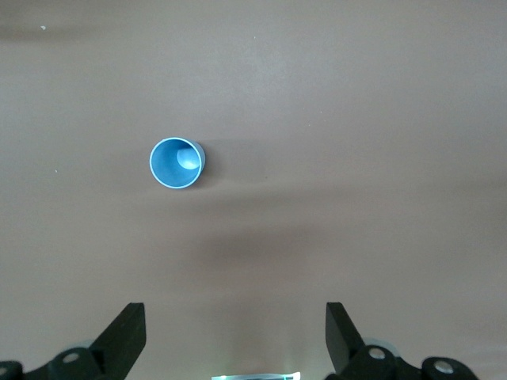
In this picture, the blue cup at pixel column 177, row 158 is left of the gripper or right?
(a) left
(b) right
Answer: a
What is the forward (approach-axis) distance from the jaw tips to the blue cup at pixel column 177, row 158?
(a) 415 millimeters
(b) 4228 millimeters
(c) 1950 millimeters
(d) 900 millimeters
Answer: a
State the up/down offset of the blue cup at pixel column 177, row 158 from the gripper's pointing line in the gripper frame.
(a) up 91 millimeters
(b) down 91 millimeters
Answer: a
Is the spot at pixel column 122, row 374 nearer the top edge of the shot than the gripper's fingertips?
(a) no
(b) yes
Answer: a
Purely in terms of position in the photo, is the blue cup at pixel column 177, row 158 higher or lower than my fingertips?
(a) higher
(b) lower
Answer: a
